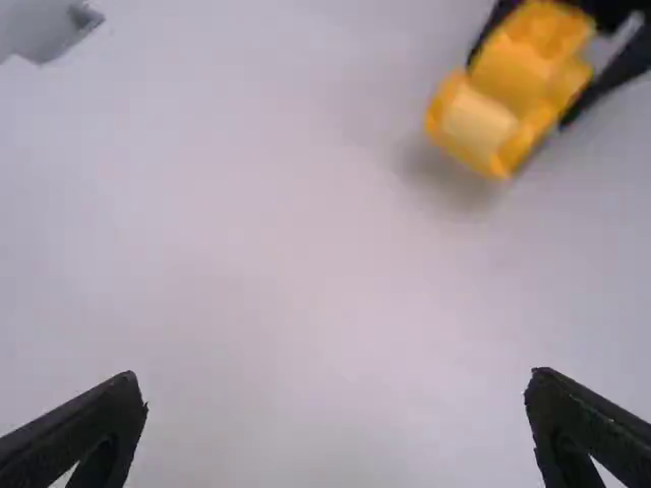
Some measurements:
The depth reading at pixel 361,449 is 7.2 in.
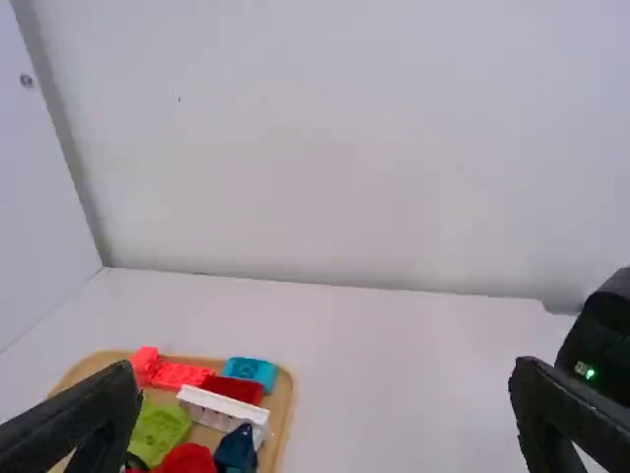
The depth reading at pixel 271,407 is 16.0 in.
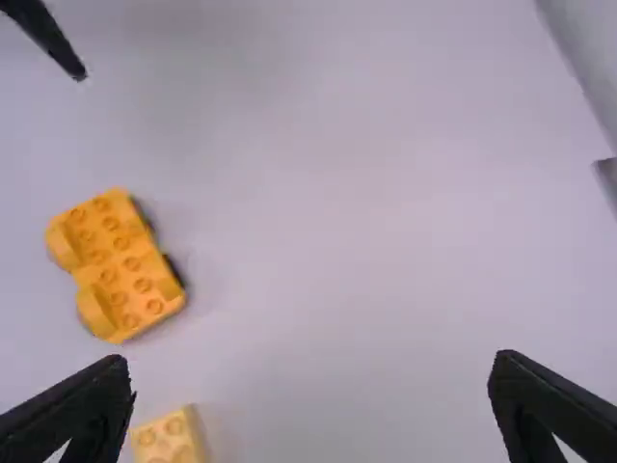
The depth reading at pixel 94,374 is 3.2 in.
